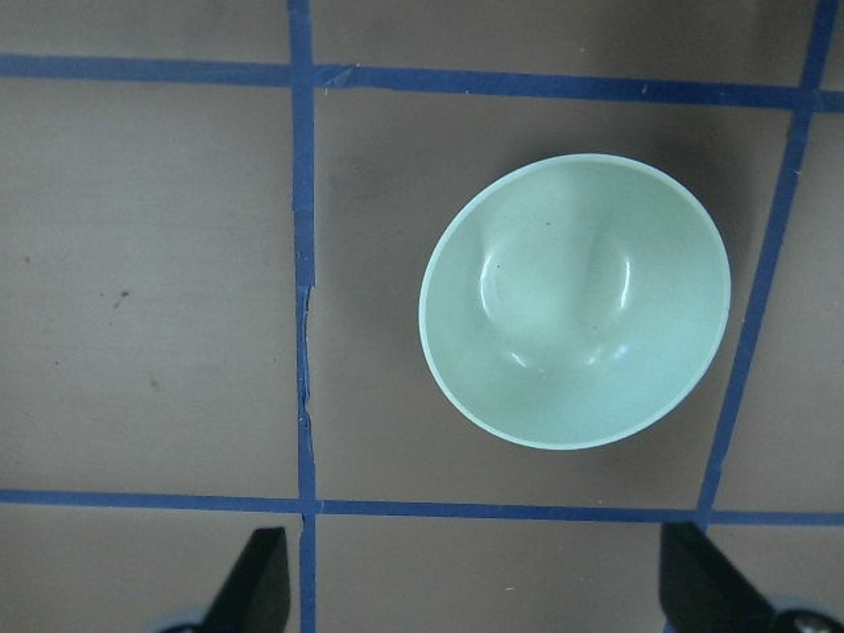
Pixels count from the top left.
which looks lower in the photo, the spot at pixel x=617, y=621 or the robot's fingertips The spot at pixel x=617, y=621.
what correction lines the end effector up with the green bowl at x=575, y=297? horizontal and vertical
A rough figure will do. Right 65 millimeters and up 50 millimeters.
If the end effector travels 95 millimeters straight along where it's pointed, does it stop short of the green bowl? Yes.
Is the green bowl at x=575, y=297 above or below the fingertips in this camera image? Above.
